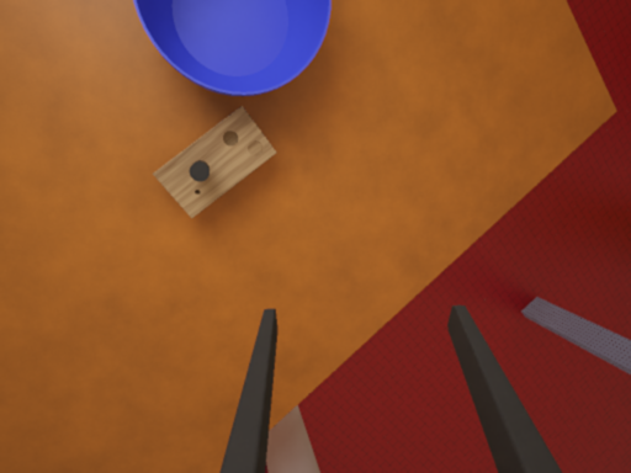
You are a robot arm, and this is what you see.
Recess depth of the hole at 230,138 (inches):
0.4
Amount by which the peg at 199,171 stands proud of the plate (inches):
1.5
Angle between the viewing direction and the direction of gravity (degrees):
19
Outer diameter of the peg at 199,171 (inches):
0.7
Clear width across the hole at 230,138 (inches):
0.6
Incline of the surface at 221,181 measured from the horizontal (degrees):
0
